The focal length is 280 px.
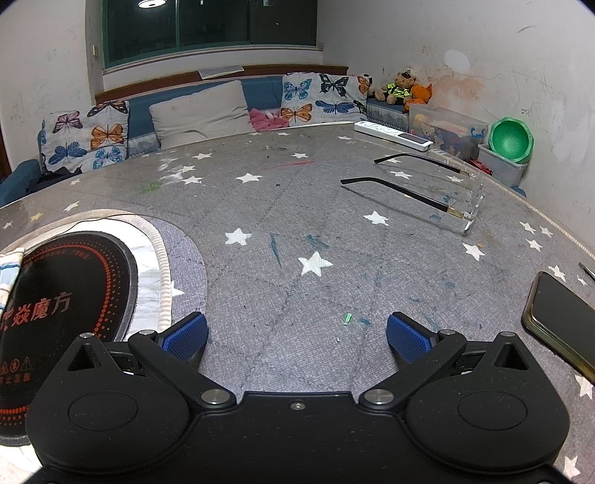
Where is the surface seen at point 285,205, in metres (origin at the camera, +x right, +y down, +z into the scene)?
(-0.012, -0.040, 0.259)

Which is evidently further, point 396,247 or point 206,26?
point 206,26

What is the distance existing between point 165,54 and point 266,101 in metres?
1.13

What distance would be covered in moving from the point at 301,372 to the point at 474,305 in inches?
4.83

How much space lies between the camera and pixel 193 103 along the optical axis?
139.4cm

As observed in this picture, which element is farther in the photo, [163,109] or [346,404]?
[163,109]

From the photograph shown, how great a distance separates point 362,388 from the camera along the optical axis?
0.395 ft

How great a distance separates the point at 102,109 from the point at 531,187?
233.5 centimetres

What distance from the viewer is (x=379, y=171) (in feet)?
1.09

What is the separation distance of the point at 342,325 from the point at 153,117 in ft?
5.64

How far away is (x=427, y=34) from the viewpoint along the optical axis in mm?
1233

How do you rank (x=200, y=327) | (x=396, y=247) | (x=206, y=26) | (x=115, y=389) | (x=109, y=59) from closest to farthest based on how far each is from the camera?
(x=115, y=389), (x=200, y=327), (x=396, y=247), (x=109, y=59), (x=206, y=26)

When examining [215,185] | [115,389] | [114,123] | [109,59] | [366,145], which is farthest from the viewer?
[109,59]

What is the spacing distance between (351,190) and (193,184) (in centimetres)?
18.1

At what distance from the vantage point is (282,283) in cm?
17.9

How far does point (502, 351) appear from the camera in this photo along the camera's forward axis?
0.222 feet

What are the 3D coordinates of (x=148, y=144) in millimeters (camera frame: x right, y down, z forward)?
(-920, -637, 1431)

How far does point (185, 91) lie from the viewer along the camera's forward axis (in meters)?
1.42

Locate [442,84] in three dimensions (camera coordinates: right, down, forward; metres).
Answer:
(0.886, -1.013, 1.331)

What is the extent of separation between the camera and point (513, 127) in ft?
3.16

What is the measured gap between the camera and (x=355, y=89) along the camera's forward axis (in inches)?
64.87

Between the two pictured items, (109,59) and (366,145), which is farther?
(109,59)

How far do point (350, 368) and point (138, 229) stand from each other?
222 millimetres
